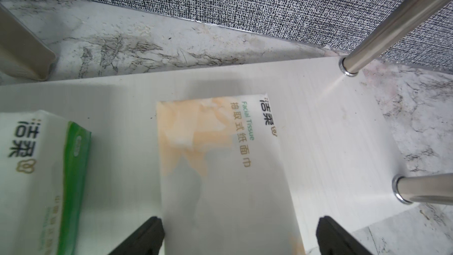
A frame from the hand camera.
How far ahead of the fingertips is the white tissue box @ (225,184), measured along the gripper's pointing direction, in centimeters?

1.7 cm.

